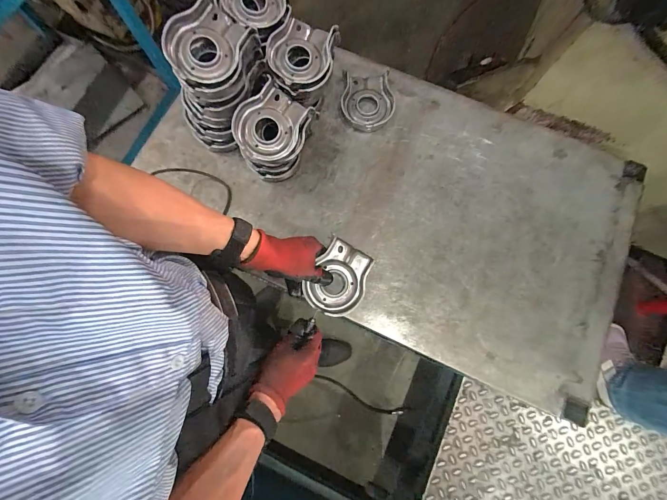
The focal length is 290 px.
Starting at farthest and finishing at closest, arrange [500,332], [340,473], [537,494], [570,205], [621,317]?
[340,473] → [621,317] → [537,494] → [570,205] → [500,332]

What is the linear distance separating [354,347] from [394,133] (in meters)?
0.898

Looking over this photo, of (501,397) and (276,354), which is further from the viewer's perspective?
(501,397)

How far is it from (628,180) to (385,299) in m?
0.519

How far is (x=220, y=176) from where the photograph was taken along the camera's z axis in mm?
558

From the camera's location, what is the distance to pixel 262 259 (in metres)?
0.389

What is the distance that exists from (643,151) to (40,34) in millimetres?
2095

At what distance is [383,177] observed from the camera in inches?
22.06

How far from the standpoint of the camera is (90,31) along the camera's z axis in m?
1.491

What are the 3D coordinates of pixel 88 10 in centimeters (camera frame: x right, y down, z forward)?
(-111.0, -108.6, 132.6)

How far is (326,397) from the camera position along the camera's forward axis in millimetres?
1169

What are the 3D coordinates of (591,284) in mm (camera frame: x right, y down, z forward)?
(451, 61, 511)

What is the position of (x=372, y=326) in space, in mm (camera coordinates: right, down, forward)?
(66, 129, 489)

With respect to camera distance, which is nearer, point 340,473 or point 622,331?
point 622,331

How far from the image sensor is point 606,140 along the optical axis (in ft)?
1.983

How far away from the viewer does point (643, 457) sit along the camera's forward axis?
83.6 centimetres

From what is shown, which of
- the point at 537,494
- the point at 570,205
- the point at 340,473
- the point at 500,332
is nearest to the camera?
the point at 500,332

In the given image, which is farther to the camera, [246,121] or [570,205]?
[570,205]

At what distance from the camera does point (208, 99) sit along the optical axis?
0.456 metres

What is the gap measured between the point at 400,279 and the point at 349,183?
0.203m

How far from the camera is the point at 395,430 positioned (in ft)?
3.655

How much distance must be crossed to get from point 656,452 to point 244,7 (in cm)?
150.1

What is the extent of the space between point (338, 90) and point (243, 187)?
283 millimetres
